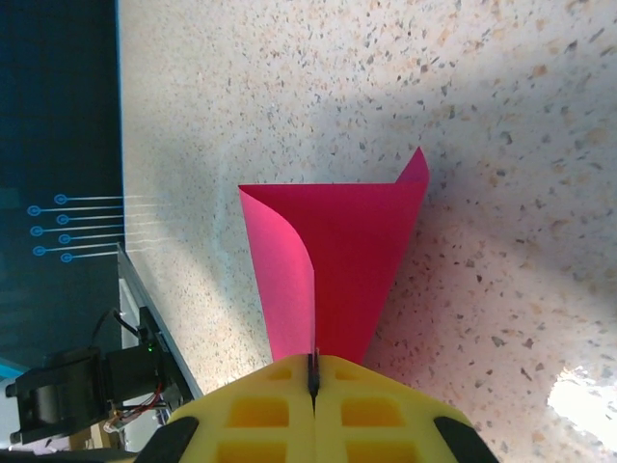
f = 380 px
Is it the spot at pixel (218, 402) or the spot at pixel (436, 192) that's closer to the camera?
the spot at pixel (218, 402)

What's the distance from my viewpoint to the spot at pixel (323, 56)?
181 mm

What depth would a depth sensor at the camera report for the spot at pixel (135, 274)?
609 mm

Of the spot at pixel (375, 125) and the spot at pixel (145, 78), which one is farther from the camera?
the spot at pixel (145, 78)

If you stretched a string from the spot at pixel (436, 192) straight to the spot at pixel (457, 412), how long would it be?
88 mm

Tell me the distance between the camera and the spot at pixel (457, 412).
64 mm

